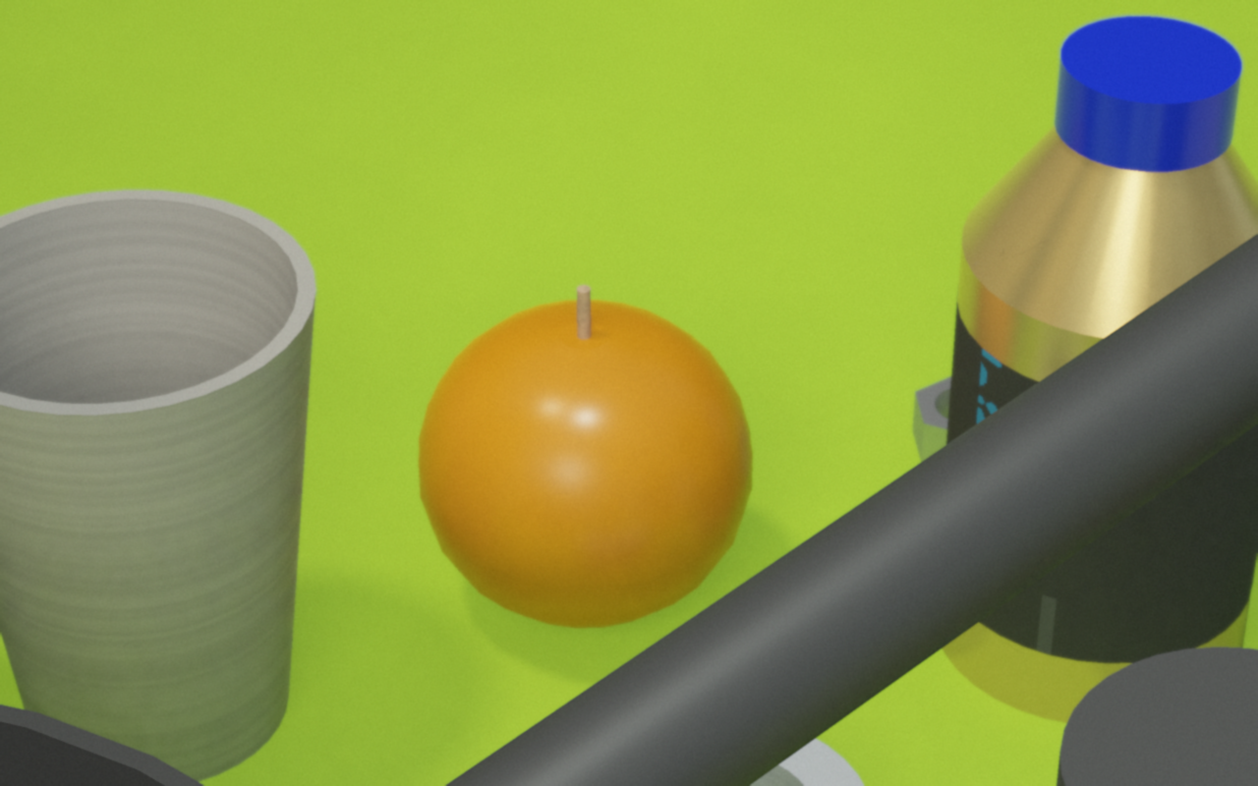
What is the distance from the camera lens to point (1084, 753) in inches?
9.59

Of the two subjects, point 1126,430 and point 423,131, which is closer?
point 1126,430

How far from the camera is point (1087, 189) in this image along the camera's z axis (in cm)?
51.2

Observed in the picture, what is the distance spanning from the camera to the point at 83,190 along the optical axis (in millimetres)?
709

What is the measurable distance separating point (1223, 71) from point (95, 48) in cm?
34.6

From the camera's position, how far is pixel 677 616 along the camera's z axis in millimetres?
584

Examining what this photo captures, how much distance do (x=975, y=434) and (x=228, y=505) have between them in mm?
152

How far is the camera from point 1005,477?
1.308ft

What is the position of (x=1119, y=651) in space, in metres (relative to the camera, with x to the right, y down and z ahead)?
(0.087, 0.046, 0.548)

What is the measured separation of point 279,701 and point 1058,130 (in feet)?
0.564

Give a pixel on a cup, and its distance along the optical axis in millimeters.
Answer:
[158,486], 497 millimeters

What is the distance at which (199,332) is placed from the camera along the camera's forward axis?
1.797ft

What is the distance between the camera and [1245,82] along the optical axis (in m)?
0.750

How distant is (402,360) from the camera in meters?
0.653

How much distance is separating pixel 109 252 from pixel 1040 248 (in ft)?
0.533

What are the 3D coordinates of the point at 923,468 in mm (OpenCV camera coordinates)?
(38, 10, 403)

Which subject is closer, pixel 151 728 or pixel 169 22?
pixel 151 728

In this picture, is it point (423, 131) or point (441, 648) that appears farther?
point (423, 131)
